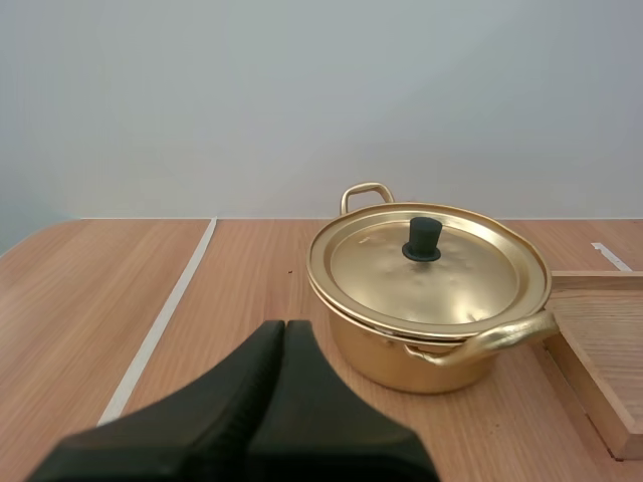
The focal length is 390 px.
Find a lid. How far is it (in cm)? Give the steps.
Position in the image: (427, 271)
Opposite edges: (315, 238), (542, 306)
Apparent span = √((542 − 315)² + (306 − 238)²) = 237 px
Real span ≈ 16.4 cm
Distance = focal length × real span / apparent span = 390 × 16.4 / 237 = 27.0 cm
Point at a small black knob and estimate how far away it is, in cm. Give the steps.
Position in the image: (420, 248)
Opposite edges: (421, 261), (422, 217)
Apparent span = √((422 − 421)² + (261 − 217)²) = 44 px
Real span ≈ 3.1 cm
Distance = focal length × real span / apparent span = 390 × 3.1 / 44 = 27.5 cm
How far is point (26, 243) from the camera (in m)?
0.449
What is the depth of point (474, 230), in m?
0.323
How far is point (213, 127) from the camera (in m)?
0.438
